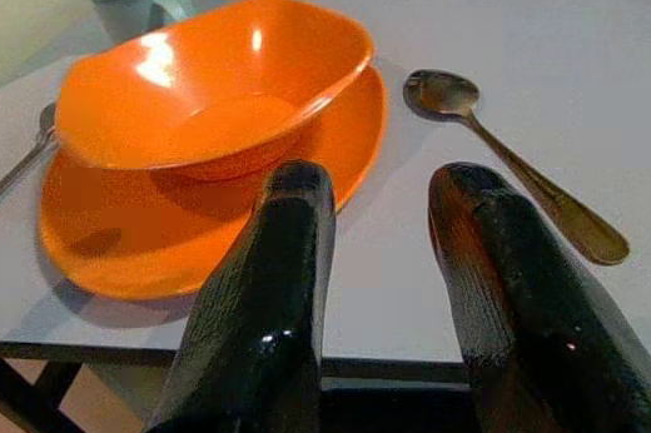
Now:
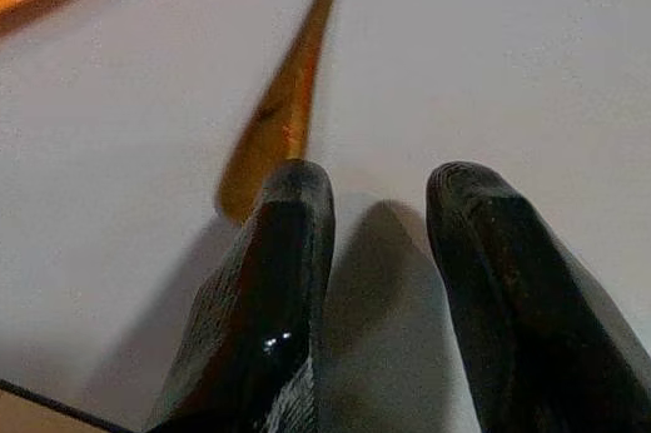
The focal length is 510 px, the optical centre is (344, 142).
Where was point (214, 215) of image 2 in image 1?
hidden
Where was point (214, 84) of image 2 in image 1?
hidden
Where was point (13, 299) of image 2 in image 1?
[443, 331]
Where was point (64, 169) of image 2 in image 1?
[423, 273]
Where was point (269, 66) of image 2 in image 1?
hidden
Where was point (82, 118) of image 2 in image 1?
[413, 249]
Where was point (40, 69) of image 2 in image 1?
[375, 232]
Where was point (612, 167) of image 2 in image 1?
out of view
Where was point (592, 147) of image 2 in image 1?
out of view
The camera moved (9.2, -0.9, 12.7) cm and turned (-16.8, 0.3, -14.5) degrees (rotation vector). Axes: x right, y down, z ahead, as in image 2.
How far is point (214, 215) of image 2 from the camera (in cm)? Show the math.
Match in image 1: hidden, so can't triangulate
Depth by eye ≈ 10.9 cm
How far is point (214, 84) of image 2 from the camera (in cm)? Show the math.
Match in image 1: hidden, so can't triangulate
Depth by eye ≈ 13.0 cm
